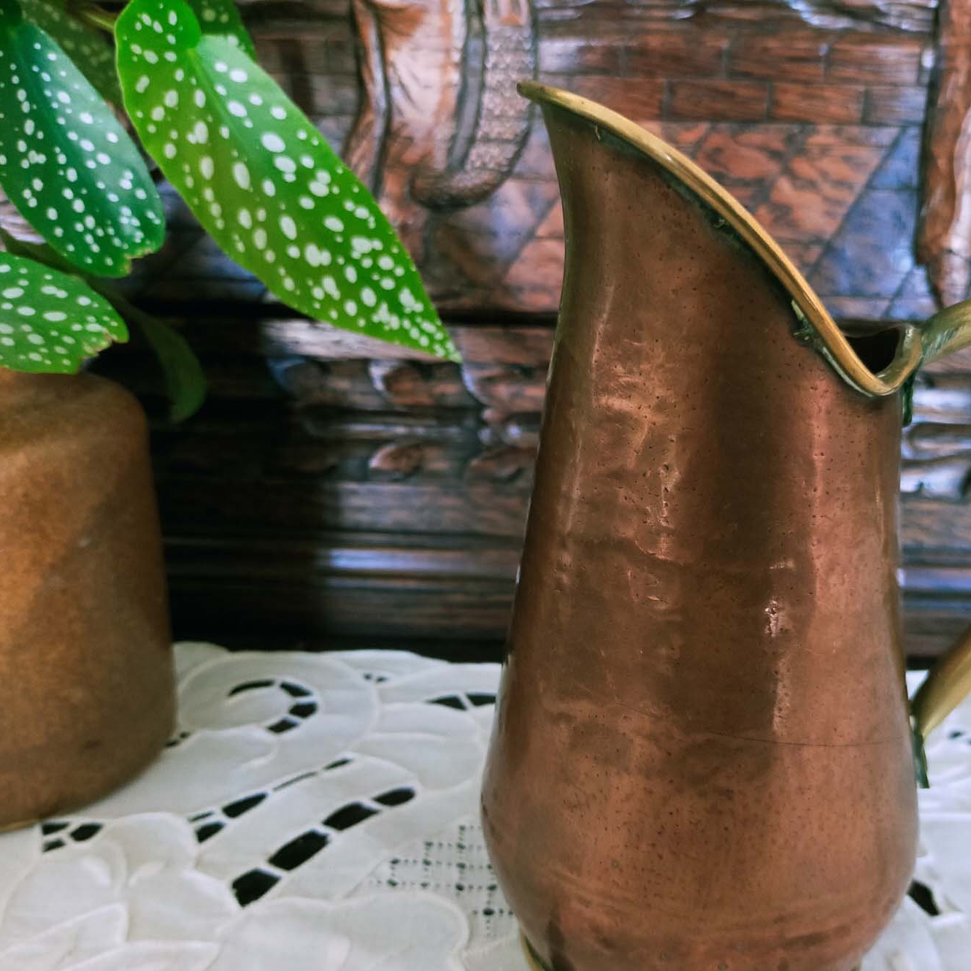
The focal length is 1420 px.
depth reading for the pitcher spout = 12.0 inches
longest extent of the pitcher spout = 4.2 inches
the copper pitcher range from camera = 12.8 inches
